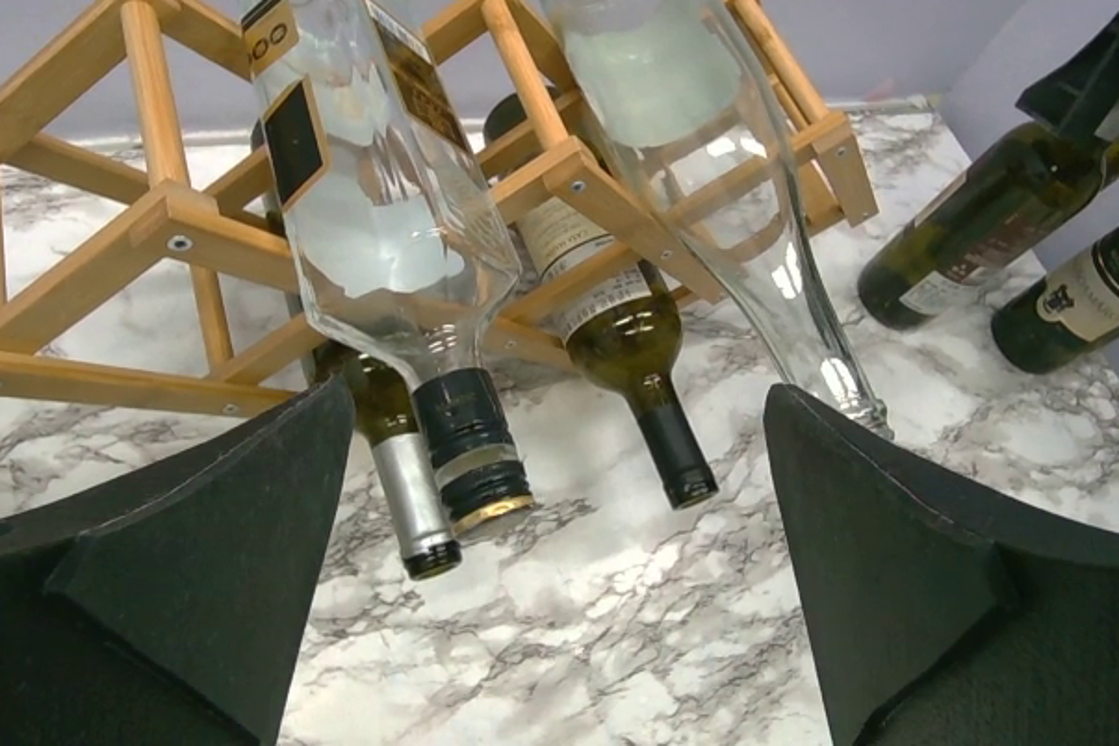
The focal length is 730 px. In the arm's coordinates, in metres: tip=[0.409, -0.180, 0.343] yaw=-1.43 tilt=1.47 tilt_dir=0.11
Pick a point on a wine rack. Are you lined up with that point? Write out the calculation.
Wine rack: pixel (203, 227)
Going straight down, the gripper lands at: (480, 538)
Gap right in the picture ≈ -0.103 m
Gap up in the picture ≈ 0.091 m
Picture right, in the arm's axes = (cos(yaw), sin(yaw)) = (cos(-1.43), sin(-1.43)) = (0.140, -0.990)
Picture up, in the arm's axes = (-sin(yaw), cos(yaw)) = (0.990, 0.140)
Move = gap right · picture right + gap up · picture up = -0.103 · (0.140, -0.990) + 0.091 · (0.990, 0.140) = (0.076, 0.115) m
Goal = tip + move = (0.409, -0.180) + (0.076, 0.115) = (0.485, -0.065) m
Distance to move = √(0.076² + 0.115²) = 0.138 m
Lined up (within 0.02 m)? 0.138 ≥ 0.02, so no
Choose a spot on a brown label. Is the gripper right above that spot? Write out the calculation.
Brown label: pixel (418, 78)
Going straight down, the gripper lands at: (480, 538)
Gap right in the picture ≈ -0.043 m
Gap up in the picture ≈ 0.179 m
Picture right, in the arm's axes = (cos(yaw), sin(yaw)) = (cos(-1.43), sin(-1.43)) = (0.140, -0.990)
Picture up, in the arm's axes = (-sin(yaw), cos(yaw)) = (0.990, 0.140)
Move = gap right · picture right + gap up · picture up = -0.043 · (0.140, -0.990) + 0.179 · (0.990, 0.140) = (0.171, 0.068) m
Goal = tip + move = (0.409, -0.180) + (0.171, 0.068) = (0.580, -0.112) m
Distance to move = √(0.171² + 0.068²) = 0.184 m
Lined up (within 0.02 m)? 0.184 ≥ 0.02, so no
